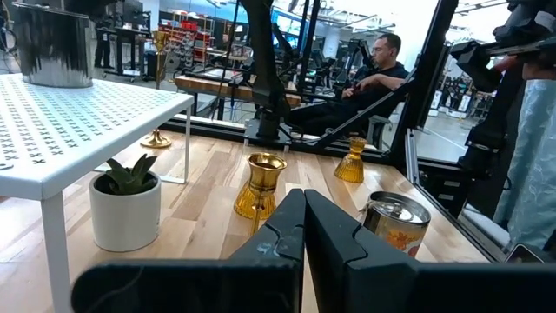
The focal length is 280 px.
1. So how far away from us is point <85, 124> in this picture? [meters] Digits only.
0.260
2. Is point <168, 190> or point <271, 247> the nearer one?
point <271, 247>
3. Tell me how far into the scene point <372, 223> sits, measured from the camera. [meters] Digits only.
0.343
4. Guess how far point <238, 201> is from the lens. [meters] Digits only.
0.458
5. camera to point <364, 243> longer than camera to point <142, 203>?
no
